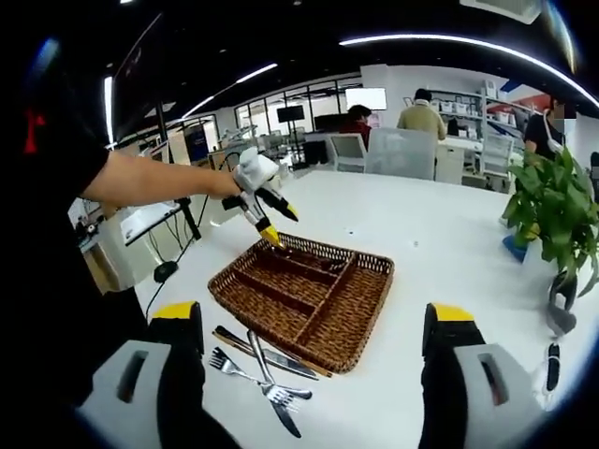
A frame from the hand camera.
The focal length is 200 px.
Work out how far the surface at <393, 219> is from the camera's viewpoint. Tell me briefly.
The surface at <393, 219> is at a depth of 63.3 centimeters.

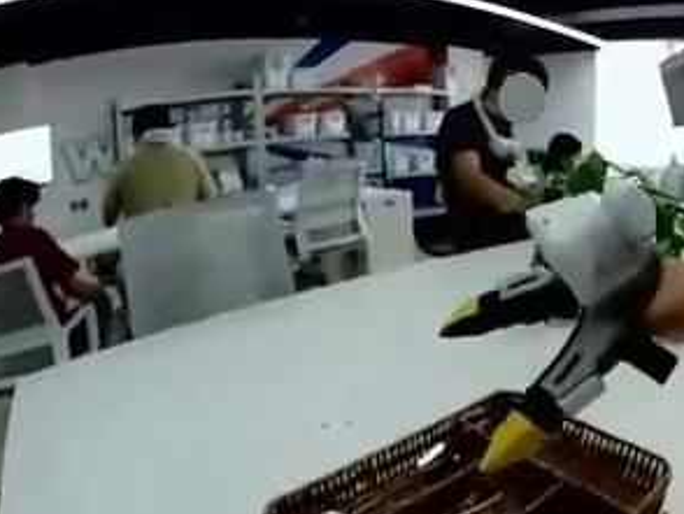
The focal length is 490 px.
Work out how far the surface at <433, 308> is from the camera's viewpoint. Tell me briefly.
The surface at <433, 308> is at a depth of 105.2 centimeters.

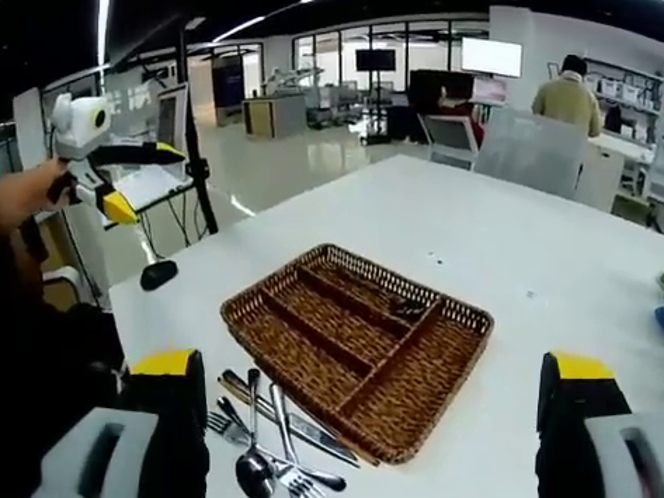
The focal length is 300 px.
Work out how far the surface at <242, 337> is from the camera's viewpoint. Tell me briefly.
The surface at <242, 337> is at a depth of 41.6 centimeters.

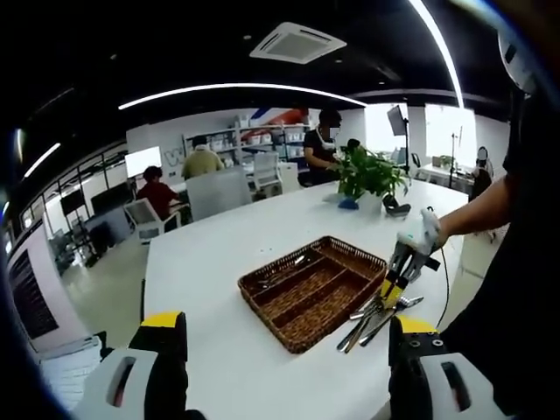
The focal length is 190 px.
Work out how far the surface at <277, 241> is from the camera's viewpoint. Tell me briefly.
The surface at <277, 241> is at a depth of 75.3 centimeters.

